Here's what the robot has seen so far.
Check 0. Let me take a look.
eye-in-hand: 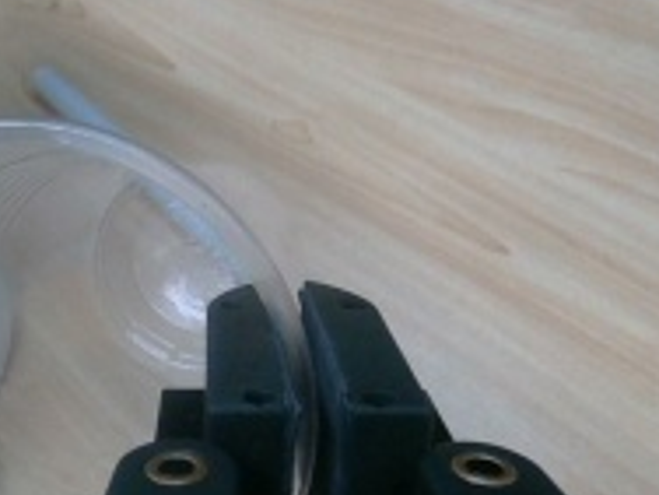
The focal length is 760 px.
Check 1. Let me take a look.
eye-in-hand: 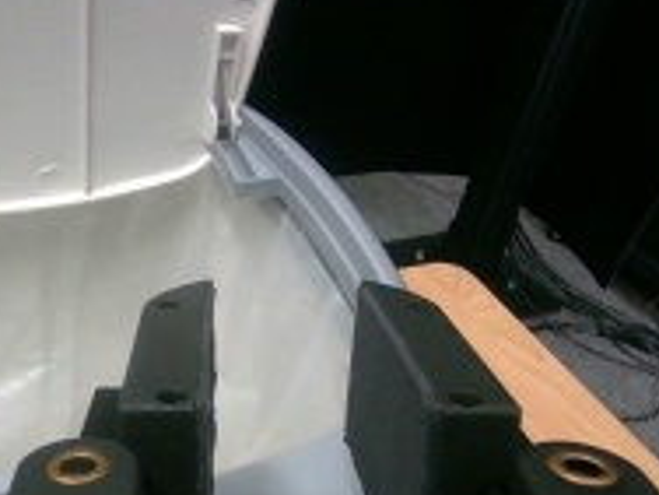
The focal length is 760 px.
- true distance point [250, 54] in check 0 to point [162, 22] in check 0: 2.2 in
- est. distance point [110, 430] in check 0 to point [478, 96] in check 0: 8.9 in
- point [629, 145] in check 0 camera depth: 12.5 in
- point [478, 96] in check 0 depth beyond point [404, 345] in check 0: 3.1 in
